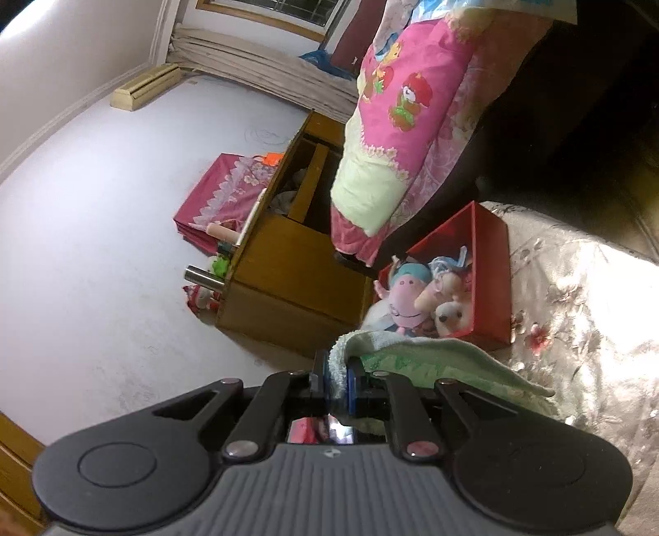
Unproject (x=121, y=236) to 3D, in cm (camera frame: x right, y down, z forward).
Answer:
(-109.7, -26.5, 131.6)

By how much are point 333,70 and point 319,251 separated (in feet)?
6.882

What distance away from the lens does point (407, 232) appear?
2.091 feet

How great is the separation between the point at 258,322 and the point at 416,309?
92.6cm

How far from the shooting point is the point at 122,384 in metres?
1.011

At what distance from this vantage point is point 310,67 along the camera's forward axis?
2.235 m

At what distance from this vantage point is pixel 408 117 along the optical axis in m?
0.439

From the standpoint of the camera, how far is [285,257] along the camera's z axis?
111.4 cm

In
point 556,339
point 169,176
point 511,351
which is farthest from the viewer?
point 169,176

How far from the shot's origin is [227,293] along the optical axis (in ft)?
3.477

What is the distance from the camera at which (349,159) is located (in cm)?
61.6

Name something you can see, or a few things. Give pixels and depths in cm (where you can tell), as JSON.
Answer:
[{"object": "pink bag", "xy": [223, 198], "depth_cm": 155.8}, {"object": "box", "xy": [492, 280], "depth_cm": 33.1}, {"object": "metal flask", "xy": [204, 278], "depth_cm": 116.4}, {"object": "pink quilt", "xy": [408, 103], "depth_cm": 42.7}, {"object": "towel", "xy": [433, 359]}, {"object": "shiny floral bedspread", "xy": [577, 289], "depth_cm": 24.5}]

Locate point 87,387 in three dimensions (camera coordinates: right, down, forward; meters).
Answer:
(-1.017, 0.416, 0.925)

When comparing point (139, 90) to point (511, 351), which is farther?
point (139, 90)

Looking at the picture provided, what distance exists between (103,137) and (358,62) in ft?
6.714

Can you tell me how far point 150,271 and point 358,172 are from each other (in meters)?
1.196

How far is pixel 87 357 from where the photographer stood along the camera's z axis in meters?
0.981

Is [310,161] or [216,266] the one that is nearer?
[216,266]
